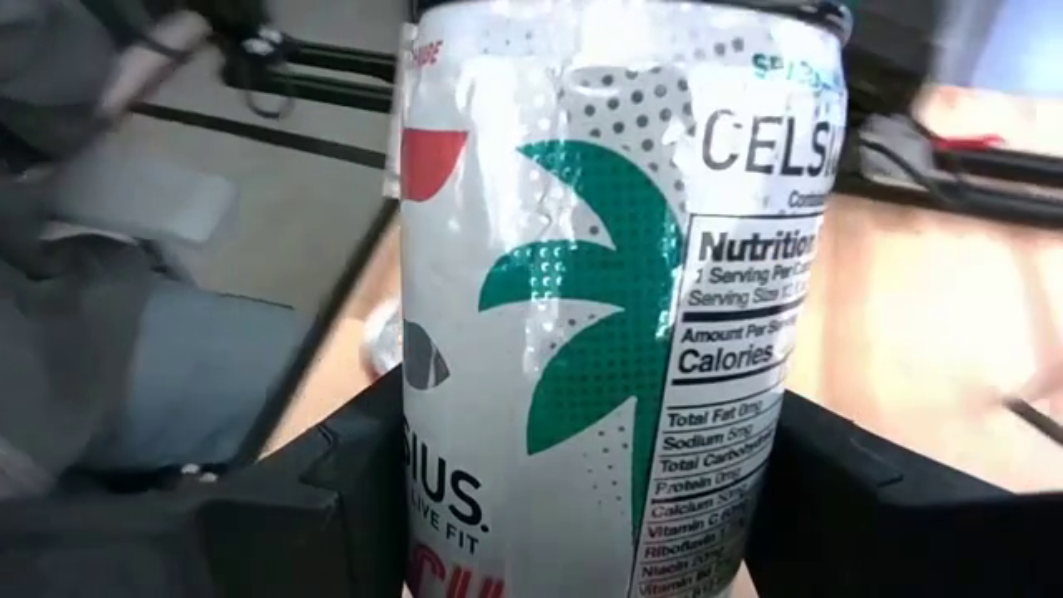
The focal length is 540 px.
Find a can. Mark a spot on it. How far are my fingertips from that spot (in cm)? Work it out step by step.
Where the fingertips would meet: at (580, 385), depth: about 10.9 cm
Can: at (625, 125), depth: about 5.5 cm
Forward = object depth - fingertip depth = 5.5 - 10.9 = -5.4 cm
Right of the fingertips: about -0.1 cm
Down from the fingertips: about -3.6 cm
Distance = sqrt(forward^2 + right^2 + down^2) = sqrt((-5.4)^2 + (-0.1)^2 + (-3.6)^2) = 6.5 cm
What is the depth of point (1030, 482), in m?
0.345
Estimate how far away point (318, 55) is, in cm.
62.0
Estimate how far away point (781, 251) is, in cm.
6.3
